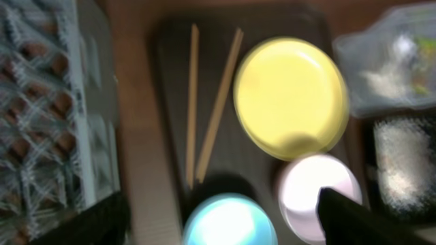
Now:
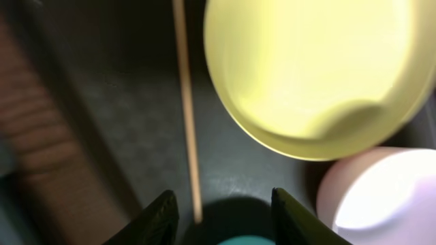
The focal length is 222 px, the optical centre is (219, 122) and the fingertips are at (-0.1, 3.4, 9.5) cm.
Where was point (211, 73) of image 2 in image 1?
[235, 106]
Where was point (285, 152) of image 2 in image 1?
[264, 149]
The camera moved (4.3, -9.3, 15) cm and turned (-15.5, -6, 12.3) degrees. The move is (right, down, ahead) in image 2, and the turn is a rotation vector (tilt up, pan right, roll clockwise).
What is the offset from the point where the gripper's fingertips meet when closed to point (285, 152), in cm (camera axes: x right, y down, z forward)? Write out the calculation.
Same point in image 1: (264, 149)
Lens distortion: small
Corrected for the turn = (264, 149) rotated by (15.5, 6, -12.3) degrees = (288, 76)
Parallax in y = 76 − 152 = -76 px
Pixels from centre = 76 − 122 = -46 px
Depth = (focal length × move down − pixels from centre × move ahead) / parallax = (222 × (-9.3) − (-46) × 15) / (-76) = (-2064.6 − (-690)) / (-76) = -1374.6 / (-76) = 18.1 cm
Right of the camera = (x − centre x) × depth / focal length = (285 − 219) × 18.1 / 222 = 5.4 cm
Down from the camera = (y − centre y) × depth / focal length = (152 − 122) × 18.1 / 222 = 2.4 cm
From the fingertips = (right, down, depth) − fingertips = (5.4, 2.4, 18.1) − (-0.1, 3.4, 9.5) = (5.5, -1.0, 8.6) cm
Between the fingers? no
